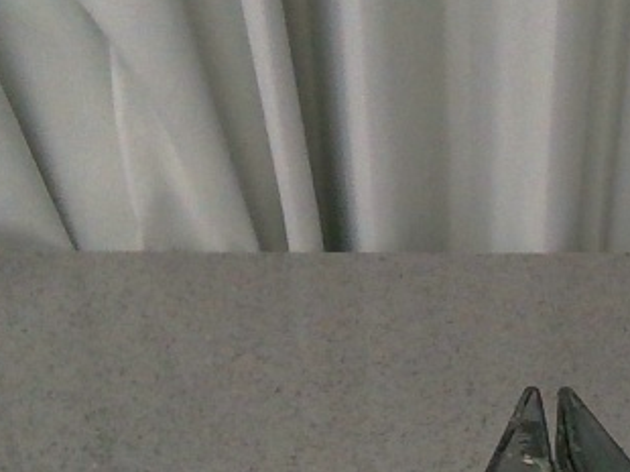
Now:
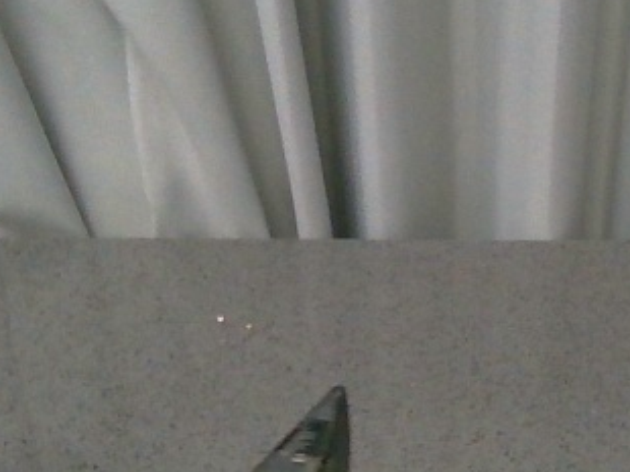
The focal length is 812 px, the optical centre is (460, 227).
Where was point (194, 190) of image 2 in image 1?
[181, 202]
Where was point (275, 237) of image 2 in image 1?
[265, 250]
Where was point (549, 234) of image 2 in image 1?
[545, 247]
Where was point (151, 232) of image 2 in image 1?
[137, 246]
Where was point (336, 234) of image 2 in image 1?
[327, 248]
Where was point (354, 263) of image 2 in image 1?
[346, 278]
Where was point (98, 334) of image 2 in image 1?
[82, 353]
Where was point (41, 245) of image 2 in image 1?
[25, 259]
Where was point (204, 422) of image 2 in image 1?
[190, 447]
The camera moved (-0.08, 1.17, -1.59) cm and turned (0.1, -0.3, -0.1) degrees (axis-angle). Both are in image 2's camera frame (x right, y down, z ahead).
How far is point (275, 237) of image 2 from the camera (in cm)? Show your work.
Match in image 1: (265, 250)
Lens distortion: small
Corrected for the turn = (265, 250) rotated by (-0.1, 0.3, 0.1) degrees = (269, 251)
Parallax in y = 251 − 237 = 14 px
Pixels from centre = 251 − 227 = 24 px
Depth = (focal length × move down − pixels from centre × move ahead) / parallax = (812 × 1.17 − 24 × (-1.59)) / 14 = (950.04 − (-38.16)) / 14 = 988.2 / 14 = 70.6 cm
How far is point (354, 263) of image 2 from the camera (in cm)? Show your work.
Match in image 1: (346, 278)
Lens distortion: small
Corrected for the turn = (346, 278) rotated by (-0.1, 0.3, 0.1) degrees = (350, 279)
Parallax in y = 279 − 263 = 16 px
Pixels from centre = 279 − 227 = 52 px
Depth = (focal length × move down − pixels from centre × move ahead) / parallax = (812 × 1.17 − 52 × (-1.59)) / 16 = (950.04 − (-82.68)) / 16 = 1032.72 / 16 = 64.5 cm
